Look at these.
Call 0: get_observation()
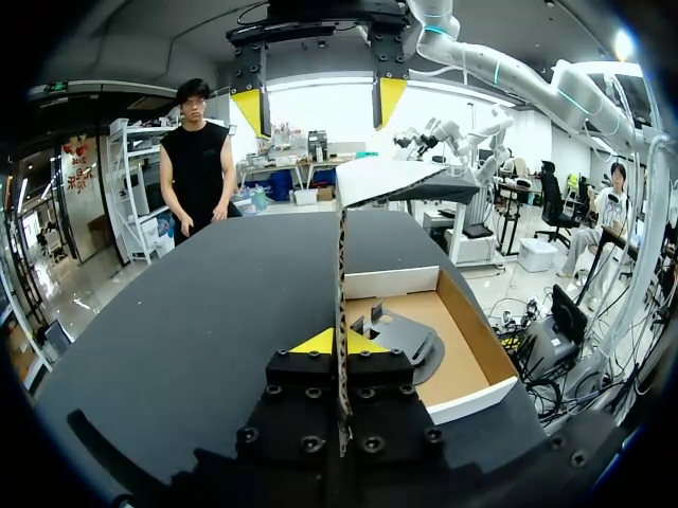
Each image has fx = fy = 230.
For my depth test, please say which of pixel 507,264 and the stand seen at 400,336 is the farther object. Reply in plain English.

From the camera's viewpoint, the farther of pixel 507,264 and the stand seen at 400,336 is pixel 507,264.

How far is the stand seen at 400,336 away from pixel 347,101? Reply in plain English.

Straight-line distance, the stand seen at 400,336 to pixel 347,101: 16.3 ft.

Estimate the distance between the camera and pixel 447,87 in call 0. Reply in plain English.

Pixel 447,87 in call 0 appears at a camera distance of 11.8 ft.

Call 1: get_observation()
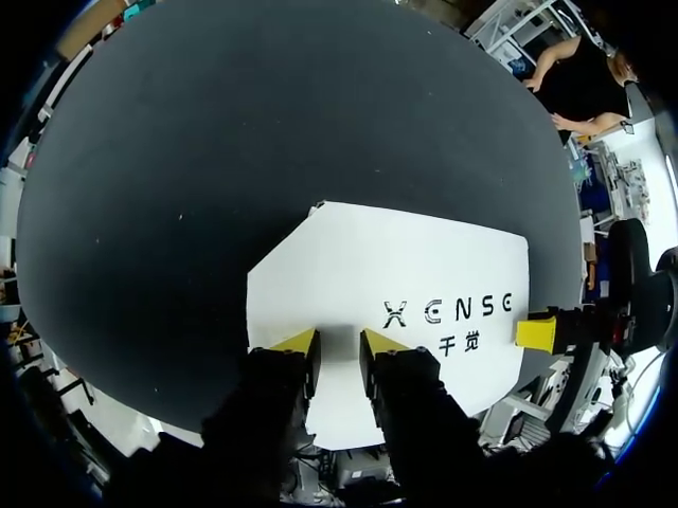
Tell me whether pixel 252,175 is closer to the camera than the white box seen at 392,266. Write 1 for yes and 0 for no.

0

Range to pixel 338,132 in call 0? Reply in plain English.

Seen from the camera, pixel 338,132 in call 0 lies at a depth of 14.1 ft.

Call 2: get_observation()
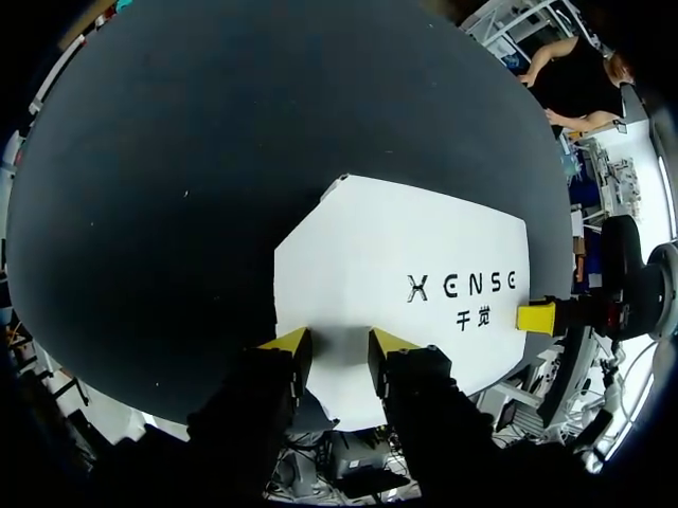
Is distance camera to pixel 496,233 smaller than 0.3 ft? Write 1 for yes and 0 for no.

0

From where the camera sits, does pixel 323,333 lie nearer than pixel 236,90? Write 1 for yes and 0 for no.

1

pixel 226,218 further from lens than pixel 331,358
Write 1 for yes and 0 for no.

1

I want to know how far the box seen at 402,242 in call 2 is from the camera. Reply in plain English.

The z-distance from the camera to the box seen at 402,242 in call 2 is 0.4 ft.

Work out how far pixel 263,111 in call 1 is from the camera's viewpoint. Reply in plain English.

In camera coordinates, pixel 263,111 in call 1 has a depth of 0.5 ft.

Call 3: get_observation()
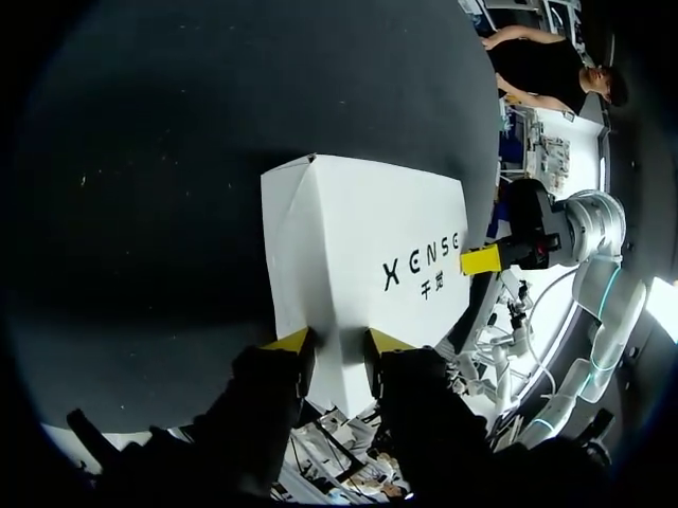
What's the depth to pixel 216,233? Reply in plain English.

Relative to the camera, pixel 216,233 sits at a depth of 0.3 ft.

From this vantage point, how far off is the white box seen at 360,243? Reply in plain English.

The white box seen at 360,243 has a depth from the camera of 0.3 ft.

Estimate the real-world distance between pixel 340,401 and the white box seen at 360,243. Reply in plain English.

Going straight from pixel 340,401 to the white box seen at 360,243 covers 0.3 ft.

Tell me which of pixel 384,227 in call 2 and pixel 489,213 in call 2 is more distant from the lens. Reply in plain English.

Comparing how far pixel 384,227 in call 2 and pixel 489,213 in call 2 are from the camera, the farther is pixel 489,213 in call 2.

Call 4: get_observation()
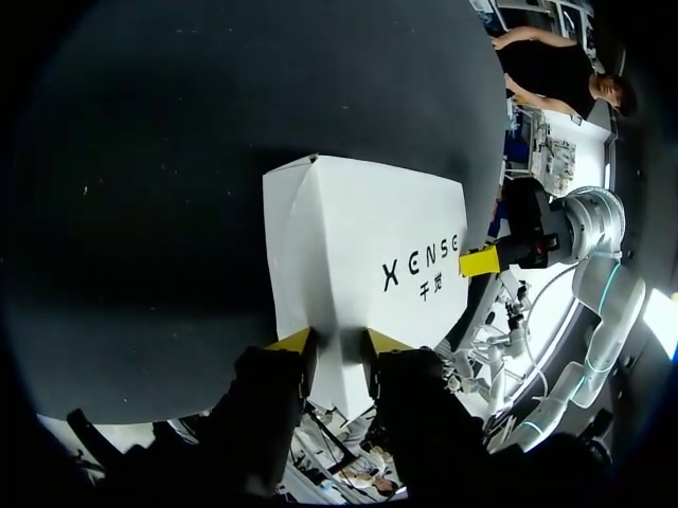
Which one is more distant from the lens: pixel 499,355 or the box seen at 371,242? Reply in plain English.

Out of pixel 499,355 and the box seen at 371,242, the one further from the camera is pixel 499,355.

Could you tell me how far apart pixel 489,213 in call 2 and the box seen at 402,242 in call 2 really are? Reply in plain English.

The distance separating pixel 489,213 in call 2 and the box seen at 402,242 in call 2 is roughly 0.3 ft.

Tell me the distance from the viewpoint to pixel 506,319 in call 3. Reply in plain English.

As far as I can tell, pixel 506,319 in call 3 is 10.1 ft from the camera.

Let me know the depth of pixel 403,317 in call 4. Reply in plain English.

Pixel 403,317 in call 4 lies at roughly 0.4 ft from the camera.

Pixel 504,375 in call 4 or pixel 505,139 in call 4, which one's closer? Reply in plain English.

Comparing pixel 505,139 in call 4 with pixel 504,375 in call 4, the nearer to the camera is pixel 504,375 in call 4.

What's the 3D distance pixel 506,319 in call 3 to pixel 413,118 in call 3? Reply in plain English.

Measured in 3D, the distance from pixel 506,319 in call 3 to pixel 413,118 in call 3 is 14.4 ft.

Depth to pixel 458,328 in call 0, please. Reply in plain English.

Pixel 458,328 in call 0 is at a depth of 0.7 ft.

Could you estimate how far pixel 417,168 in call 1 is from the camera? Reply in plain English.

Measured from the camera, pixel 417,168 in call 1 is 0.6 ft away.

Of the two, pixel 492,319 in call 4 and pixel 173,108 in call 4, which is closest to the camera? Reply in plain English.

Between pixel 173,108 in call 4 and pixel 492,319 in call 4, the nearer to the camera turns out to be pixel 173,108 in call 4.

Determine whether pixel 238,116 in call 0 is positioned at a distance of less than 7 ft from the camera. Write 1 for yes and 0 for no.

0

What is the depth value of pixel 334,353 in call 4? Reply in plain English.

Pixel 334,353 in call 4 sits 0.3 ft from the camera.

